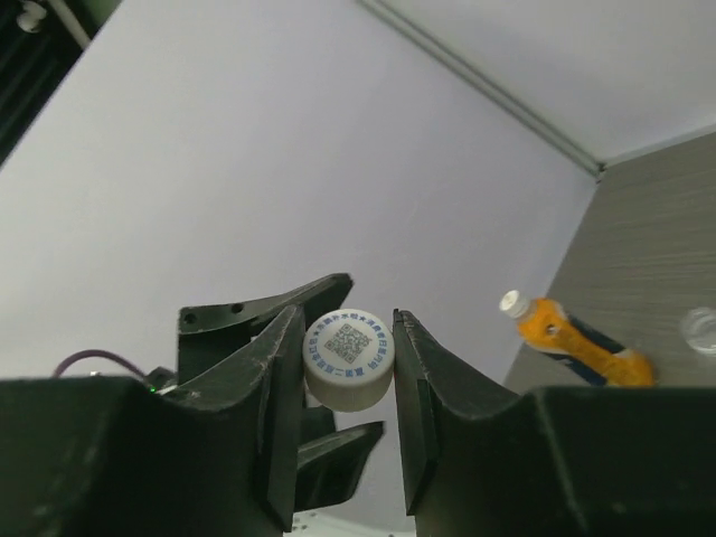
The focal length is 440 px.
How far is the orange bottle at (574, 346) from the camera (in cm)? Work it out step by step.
Physical size ≈ 5.3 cm
Edge pixels: (564, 364), (588, 325)
Size in pixels = sqrt((588 - 564)^2 + (364 - 325)^2) = 46 px
Depth = focal length * physical size / size in pixels = 440 * 5.3 / 46 = 50.7 cm
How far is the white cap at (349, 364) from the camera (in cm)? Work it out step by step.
Physical size ≈ 3.1 cm
Edge pixels: (349, 309), (349, 411)
Size in pixels = 411 - 309 = 102 px
Depth = focal length * physical size / size in pixels = 440 * 3.1 / 102 = 13.4 cm
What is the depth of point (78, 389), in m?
0.034
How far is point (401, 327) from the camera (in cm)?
12.9
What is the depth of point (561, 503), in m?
0.035
